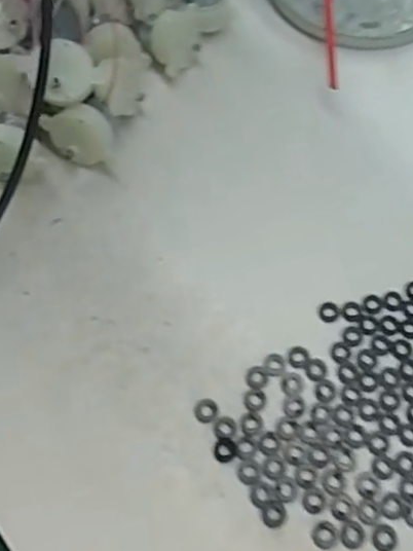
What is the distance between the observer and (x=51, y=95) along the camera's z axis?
1.067 feet

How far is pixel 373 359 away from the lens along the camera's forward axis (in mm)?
306

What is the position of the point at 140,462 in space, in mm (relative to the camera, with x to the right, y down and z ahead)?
(-27, 79, 293)

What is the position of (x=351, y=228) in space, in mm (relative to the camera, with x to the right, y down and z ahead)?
(79, -25, 343)

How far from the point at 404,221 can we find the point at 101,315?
0.166 m

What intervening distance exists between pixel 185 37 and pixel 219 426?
223mm

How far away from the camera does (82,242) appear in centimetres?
34.1

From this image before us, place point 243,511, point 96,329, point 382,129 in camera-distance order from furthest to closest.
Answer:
1. point 382,129
2. point 96,329
3. point 243,511

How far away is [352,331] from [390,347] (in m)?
0.020

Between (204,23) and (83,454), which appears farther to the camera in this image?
(204,23)

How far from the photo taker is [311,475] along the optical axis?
0.942 feet

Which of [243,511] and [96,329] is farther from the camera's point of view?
[96,329]

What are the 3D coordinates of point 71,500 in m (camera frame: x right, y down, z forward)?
(-0.056, 0.093, 0.291)

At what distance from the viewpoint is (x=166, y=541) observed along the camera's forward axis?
280 millimetres

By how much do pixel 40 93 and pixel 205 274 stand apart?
0.123 metres

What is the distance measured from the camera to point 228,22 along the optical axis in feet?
1.280

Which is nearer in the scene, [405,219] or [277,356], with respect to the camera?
[277,356]

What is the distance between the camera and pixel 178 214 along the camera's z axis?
0.349 meters

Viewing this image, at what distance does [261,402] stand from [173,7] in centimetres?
23.2

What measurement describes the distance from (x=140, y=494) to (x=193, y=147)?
0.183 m

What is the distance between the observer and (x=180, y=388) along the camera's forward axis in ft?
0.999

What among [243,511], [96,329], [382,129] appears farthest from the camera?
[382,129]

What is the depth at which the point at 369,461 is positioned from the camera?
0.942ft
